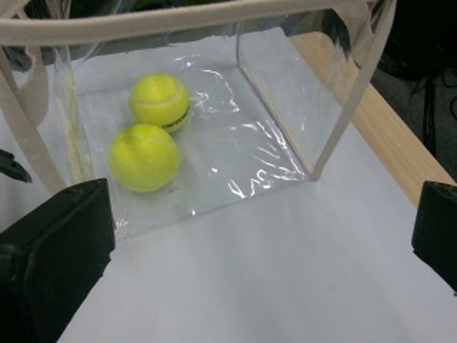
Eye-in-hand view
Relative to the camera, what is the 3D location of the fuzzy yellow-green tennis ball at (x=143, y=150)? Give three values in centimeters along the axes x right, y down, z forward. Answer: [-8.5, -1.8, 28.3]
